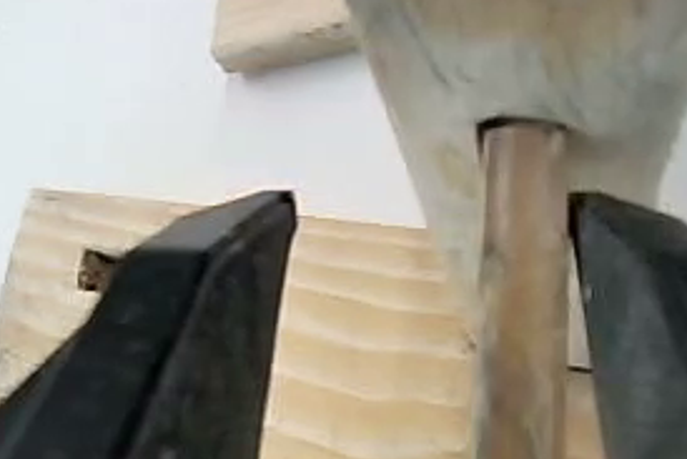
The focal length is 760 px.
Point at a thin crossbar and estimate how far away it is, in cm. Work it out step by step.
Position in the image: (520, 432)
Opposite edges: (477, 401), (565, 404)
Size in pixels = sqrt((565 - 477)**2 + (404 - 401)**2) = 88 px
Real size ~ 1.1 cm
Depth = focal length * real size / size in pixels = 760 * 1.1 / 88 = 9.5 cm
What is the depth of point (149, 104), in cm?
29.0
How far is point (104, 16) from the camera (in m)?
0.315
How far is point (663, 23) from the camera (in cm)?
9.2
